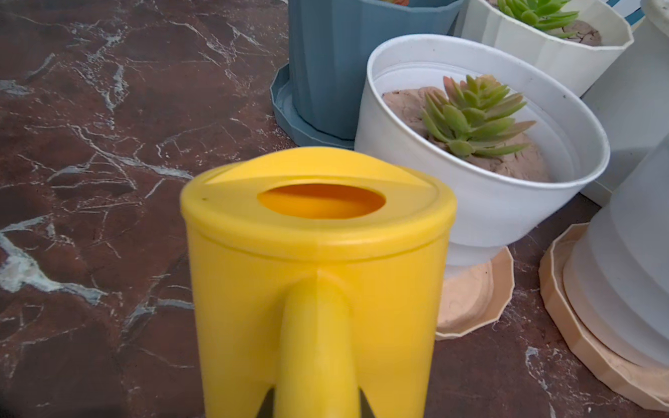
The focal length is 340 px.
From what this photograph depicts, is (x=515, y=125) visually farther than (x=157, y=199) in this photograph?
No

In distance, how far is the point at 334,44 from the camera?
24.2 cm

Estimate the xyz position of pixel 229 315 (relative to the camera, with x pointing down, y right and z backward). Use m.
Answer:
(0.028, -0.029, -0.092)

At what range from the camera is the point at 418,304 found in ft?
0.333

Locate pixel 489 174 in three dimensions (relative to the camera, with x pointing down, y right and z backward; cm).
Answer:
(-1.3, 6.4, -14.5)

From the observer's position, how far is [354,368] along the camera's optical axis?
0.221 ft

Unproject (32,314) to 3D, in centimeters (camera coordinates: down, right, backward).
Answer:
(5.8, -17.7, -18.6)

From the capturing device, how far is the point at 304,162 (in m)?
0.133

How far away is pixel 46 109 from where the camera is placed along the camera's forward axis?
0.274 meters

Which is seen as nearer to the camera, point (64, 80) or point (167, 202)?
point (167, 202)

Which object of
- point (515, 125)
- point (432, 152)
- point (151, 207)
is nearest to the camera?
point (432, 152)

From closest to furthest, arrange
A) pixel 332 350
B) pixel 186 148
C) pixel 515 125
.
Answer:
pixel 332 350, pixel 515 125, pixel 186 148

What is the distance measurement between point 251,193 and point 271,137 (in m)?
0.216

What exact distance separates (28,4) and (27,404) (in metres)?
0.401

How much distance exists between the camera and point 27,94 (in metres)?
0.278

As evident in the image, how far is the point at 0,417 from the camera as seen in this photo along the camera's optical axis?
0.516 feet

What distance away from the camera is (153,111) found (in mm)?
298

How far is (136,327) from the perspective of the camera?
0.195 meters

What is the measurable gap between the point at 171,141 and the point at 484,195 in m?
0.248

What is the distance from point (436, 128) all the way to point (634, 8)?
66.5 centimetres

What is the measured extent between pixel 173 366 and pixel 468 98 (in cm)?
21.8

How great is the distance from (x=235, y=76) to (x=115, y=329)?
0.840 ft
